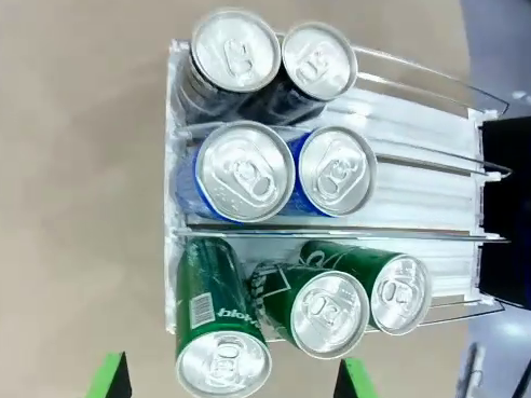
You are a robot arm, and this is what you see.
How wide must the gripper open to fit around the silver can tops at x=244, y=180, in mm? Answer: About 51 mm.
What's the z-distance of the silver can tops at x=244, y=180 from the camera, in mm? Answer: 193 mm from the camera.
